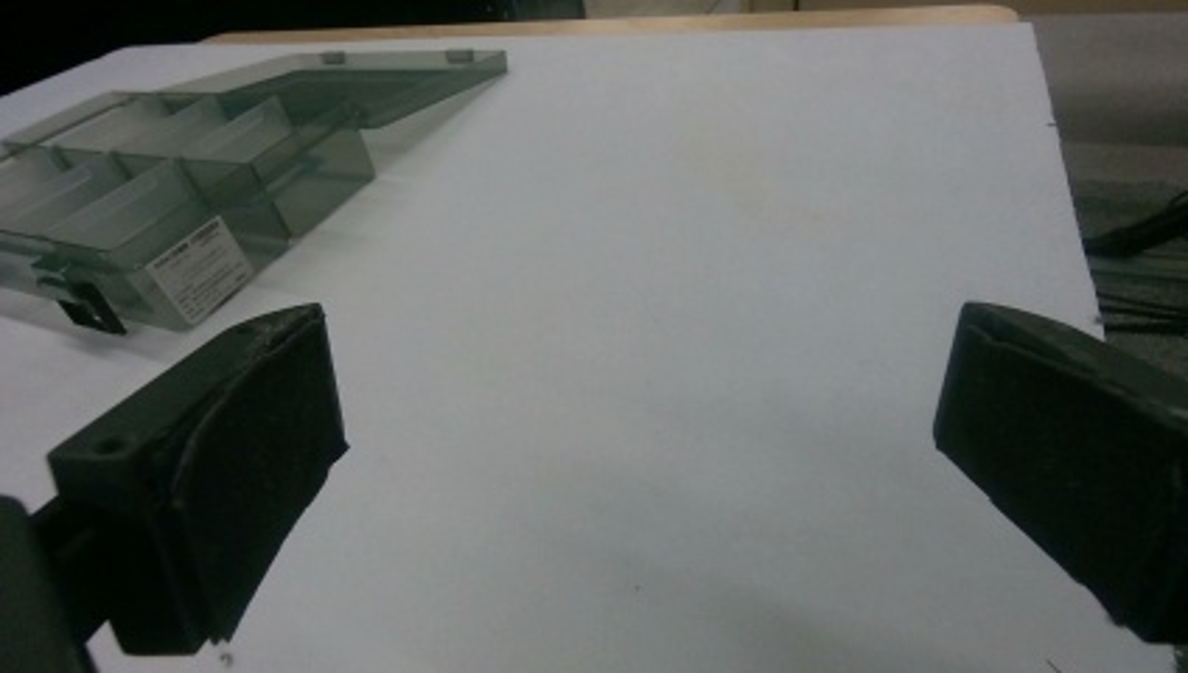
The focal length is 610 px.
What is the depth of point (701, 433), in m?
0.167
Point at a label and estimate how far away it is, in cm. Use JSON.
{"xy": [200, 270], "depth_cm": 23.9}
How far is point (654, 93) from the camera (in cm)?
33.7
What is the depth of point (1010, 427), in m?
0.078
